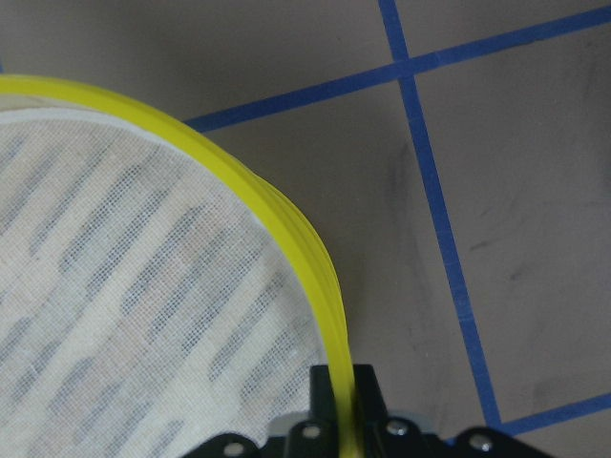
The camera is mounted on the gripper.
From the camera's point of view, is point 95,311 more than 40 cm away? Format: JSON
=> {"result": false}
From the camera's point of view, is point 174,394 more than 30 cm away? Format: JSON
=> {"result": false}
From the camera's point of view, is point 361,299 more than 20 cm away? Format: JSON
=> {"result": true}
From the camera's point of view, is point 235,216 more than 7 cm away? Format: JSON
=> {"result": true}
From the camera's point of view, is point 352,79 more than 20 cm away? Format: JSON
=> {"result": true}
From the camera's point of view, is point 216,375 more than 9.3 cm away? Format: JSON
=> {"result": true}
